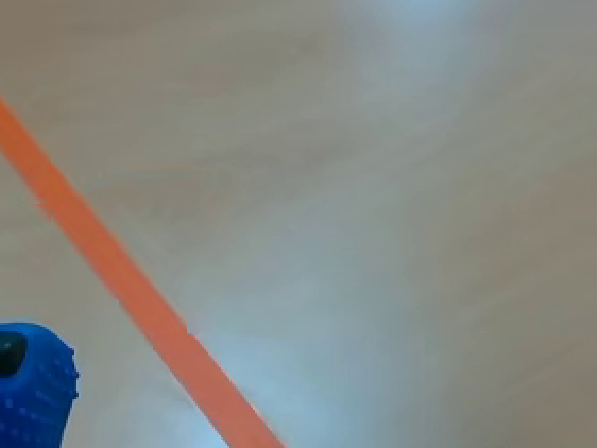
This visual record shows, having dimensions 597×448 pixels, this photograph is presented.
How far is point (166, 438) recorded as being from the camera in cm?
34.4

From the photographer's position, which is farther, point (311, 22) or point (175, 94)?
point (311, 22)

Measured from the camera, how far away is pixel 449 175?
1.620 ft

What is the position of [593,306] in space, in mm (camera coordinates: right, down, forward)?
(153, 43, 425)

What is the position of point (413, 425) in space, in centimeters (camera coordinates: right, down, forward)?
(5.1, 8.9, 36.0)

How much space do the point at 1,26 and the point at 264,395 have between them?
33.3 centimetres

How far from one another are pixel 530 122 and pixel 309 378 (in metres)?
0.26

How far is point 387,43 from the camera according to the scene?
0.59 meters

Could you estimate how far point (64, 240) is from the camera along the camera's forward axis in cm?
42.3

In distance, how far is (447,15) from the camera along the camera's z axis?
25.01 inches

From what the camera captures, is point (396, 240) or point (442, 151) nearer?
point (396, 240)

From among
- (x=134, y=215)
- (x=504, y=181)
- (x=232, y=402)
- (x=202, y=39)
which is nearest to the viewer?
(x=232, y=402)

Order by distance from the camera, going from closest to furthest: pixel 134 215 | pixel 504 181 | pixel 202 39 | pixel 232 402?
pixel 232 402, pixel 134 215, pixel 504 181, pixel 202 39

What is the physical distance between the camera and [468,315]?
41.2 centimetres

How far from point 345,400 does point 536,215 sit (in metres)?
0.18

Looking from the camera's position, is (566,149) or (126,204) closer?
(126,204)

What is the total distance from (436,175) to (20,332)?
40.8cm

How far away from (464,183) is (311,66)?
14.0 centimetres

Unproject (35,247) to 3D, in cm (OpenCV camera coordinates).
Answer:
(-13.0, 1.2, 41.9)

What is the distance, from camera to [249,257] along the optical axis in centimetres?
42.7

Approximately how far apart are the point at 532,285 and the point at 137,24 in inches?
12.51

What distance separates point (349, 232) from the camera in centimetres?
44.9

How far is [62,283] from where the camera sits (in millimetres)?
402
